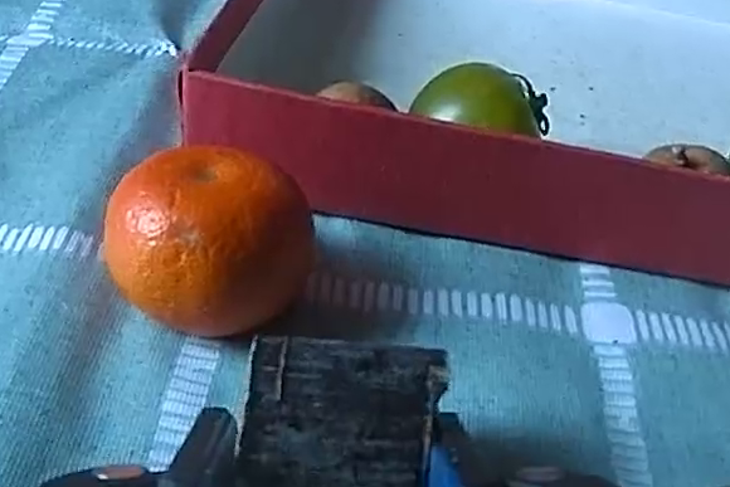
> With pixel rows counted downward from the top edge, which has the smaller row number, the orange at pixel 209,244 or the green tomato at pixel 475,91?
the green tomato
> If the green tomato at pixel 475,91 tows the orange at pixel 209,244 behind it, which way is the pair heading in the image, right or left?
right
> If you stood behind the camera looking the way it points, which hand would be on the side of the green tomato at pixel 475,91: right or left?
right
